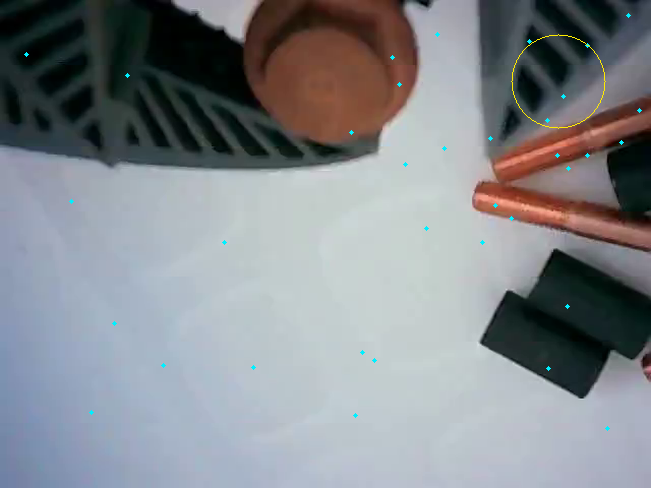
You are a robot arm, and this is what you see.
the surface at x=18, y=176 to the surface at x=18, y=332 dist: 3.2 inches.
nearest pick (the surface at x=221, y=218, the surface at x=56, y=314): The surface at x=56, y=314.
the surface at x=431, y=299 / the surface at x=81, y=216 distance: 8.4 inches.
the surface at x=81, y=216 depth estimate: 9.8 inches.
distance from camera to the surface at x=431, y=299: 11.9 inches.
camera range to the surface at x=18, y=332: 8.9 inches.
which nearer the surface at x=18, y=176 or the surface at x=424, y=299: The surface at x=18, y=176.
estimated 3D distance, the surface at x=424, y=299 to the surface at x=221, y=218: 5.5 inches.
